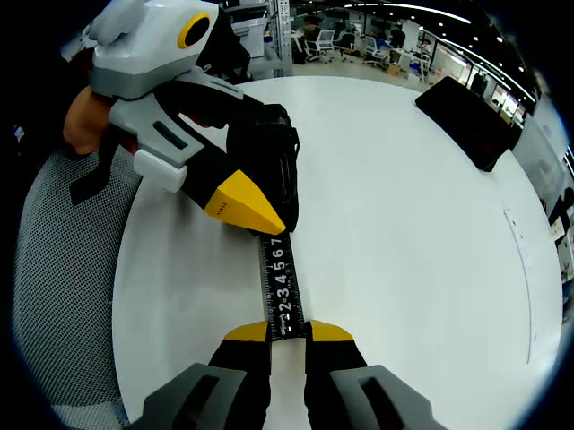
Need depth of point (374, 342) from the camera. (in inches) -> 4.4 inches
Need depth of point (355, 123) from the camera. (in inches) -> 9.6 inches
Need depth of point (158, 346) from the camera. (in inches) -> 4.5 inches
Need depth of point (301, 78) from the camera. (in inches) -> 14.9 inches
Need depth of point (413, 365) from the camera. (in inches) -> 3.8 inches
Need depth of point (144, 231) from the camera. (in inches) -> 6.9 inches
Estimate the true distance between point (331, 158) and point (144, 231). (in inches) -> 9.2 inches
